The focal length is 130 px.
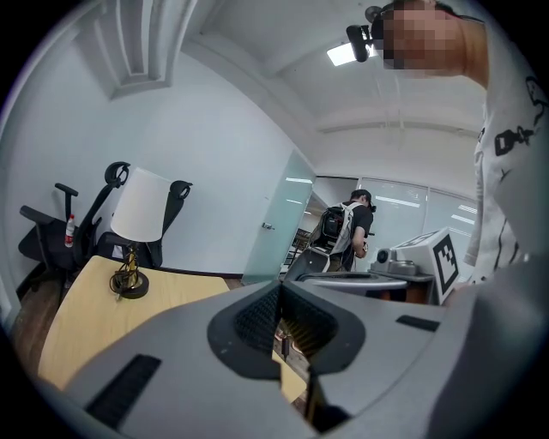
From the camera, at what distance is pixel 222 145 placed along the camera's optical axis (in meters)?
1.328

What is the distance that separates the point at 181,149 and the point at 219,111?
633 mm

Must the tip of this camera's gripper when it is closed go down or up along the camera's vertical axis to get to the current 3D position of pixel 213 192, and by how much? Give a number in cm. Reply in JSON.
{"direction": "up", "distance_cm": 36.4}

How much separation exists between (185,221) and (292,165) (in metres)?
1.781

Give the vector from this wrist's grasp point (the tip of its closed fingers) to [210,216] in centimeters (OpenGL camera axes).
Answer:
(-79.2, 8.4, -133.9)

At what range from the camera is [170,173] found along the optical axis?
1056mm

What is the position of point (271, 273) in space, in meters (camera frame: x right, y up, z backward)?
(-0.094, -1.057, -2.377)

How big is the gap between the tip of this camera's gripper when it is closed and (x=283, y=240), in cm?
230.3

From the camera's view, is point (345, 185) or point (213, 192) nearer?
point (213, 192)

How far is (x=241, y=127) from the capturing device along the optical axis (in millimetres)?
1402

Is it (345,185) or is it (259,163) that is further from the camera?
(345,185)

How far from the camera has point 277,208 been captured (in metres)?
2.122

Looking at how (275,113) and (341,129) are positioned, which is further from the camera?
(341,129)

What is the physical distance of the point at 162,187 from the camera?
277 millimetres

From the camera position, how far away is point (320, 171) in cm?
246.2

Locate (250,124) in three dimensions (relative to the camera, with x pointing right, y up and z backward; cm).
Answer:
(-34.5, 123.7, -146.1)

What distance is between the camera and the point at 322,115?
2.151 meters

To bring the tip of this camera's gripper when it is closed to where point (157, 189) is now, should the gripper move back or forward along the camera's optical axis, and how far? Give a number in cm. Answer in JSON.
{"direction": "forward", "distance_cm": 15.2}

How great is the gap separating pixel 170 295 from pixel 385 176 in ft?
8.706

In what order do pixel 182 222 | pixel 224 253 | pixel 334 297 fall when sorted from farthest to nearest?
pixel 224 253 > pixel 182 222 > pixel 334 297

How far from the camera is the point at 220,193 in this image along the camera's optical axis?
1.468 meters

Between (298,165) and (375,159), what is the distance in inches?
53.37

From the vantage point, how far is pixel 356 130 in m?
2.077

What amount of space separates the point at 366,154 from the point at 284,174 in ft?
5.076

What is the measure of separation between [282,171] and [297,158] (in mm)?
433

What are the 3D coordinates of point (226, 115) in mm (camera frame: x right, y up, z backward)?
(-588, 1235, -1242)

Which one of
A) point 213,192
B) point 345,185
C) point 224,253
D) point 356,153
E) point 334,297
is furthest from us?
point 345,185
